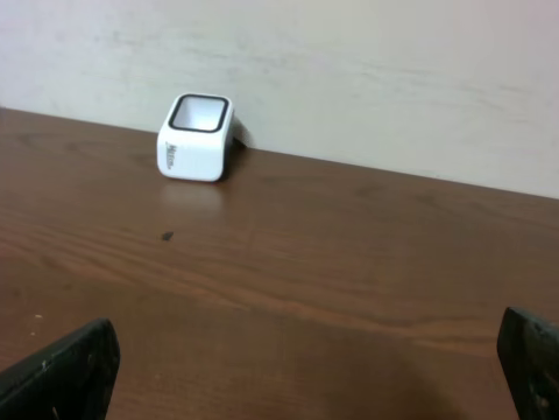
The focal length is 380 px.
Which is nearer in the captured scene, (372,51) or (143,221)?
(143,221)

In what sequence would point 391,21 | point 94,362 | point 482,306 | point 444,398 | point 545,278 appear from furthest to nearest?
1. point 391,21
2. point 545,278
3. point 482,306
4. point 444,398
5. point 94,362

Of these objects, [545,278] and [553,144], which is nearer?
[545,278]

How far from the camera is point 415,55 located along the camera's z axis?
487 mm

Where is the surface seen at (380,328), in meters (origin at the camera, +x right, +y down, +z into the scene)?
(0.085, 0.099, 0.312)

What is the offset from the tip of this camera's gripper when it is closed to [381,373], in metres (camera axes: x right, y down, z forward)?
(0.070, 0.086, 0.180)

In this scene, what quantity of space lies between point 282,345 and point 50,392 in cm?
23.4

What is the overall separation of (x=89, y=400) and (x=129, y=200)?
15.77 inches

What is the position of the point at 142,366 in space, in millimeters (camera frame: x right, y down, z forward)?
(-96, 110, 271)

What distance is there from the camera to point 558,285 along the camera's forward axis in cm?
37.0

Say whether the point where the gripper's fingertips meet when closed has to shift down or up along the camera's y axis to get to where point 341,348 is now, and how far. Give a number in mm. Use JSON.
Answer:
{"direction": "down", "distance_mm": 73}

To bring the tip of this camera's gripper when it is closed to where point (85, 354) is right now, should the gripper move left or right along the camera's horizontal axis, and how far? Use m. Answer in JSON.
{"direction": "left", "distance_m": 0.047}

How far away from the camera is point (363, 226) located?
44.1 cm

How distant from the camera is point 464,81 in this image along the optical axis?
0.486 meters

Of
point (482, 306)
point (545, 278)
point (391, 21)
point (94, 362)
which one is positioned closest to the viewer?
point (94, 362)

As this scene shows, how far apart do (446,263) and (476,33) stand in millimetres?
294

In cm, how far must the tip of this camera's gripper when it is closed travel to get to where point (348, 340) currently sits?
22.2

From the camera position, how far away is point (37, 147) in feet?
1.856

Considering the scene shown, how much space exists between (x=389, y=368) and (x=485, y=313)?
120 millimetres

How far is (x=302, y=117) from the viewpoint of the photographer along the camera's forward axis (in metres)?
0.566

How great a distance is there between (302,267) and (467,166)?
1.076 feet

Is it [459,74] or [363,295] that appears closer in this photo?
[363,295]

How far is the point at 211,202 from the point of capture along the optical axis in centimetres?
46.6

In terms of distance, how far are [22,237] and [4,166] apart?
0.183 metres

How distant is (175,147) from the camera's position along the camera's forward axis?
1.573 ft

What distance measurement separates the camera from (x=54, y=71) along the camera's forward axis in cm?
63.6

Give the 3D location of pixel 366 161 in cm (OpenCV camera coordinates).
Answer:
(13.5, -7.4, 57.6)
